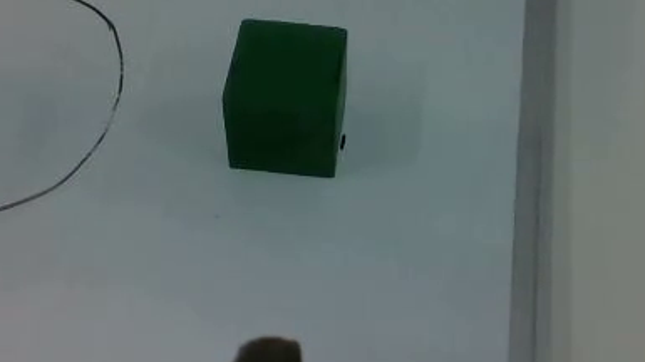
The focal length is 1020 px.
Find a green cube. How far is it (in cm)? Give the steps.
Pixel: (283, 96)
Edges: (276, 170), (291, 24)
Size in the image = √((291 − 276)² + (170 − 24)²) = 147 px
Real size ≈ 6.6 cm
Distance from the camera = focal length × real size ÷ size in the image = 1020 × 6.6 ÷ 147 = 45.8 cm
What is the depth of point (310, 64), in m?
0.442
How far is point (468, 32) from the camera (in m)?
0.527
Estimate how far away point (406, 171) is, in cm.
46.9
